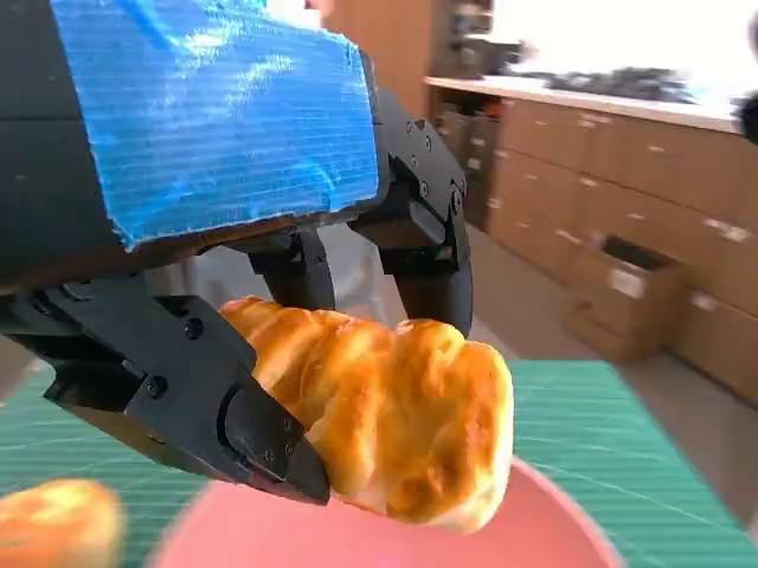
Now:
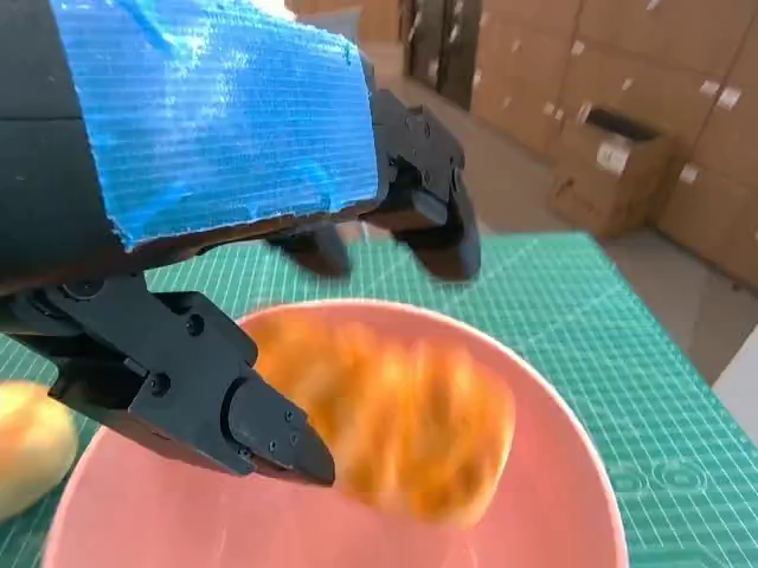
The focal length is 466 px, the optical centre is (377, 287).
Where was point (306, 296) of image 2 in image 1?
hidden
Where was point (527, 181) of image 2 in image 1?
[544, 301]
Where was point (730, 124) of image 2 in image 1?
[738, 259]
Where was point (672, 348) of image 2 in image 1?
[699, 485]
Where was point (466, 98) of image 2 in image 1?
[485, 222]
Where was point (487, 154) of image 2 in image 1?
[504, 273]
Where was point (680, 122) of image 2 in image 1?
[690, 254]
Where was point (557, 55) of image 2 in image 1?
[569, 187]
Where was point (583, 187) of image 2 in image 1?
[599, 310]
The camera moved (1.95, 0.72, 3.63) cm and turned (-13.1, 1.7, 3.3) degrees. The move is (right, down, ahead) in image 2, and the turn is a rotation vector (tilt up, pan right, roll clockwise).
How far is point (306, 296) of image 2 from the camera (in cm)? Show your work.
Same point in image 1: hidden, so can't triangulate
Estimated depth ≈ 39.8 cm
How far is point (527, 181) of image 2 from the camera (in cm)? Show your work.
Same point in image 1: (544, 301)
Lens distortion: small
Without the rotation = (544, 301) rotated by (13.1, -1.7, -3.3) degrees = (529, 184)
Parallax in y = 184 - 181 = 3 px, too small to triangulate
Estimated depth ≈ 213.9 cm
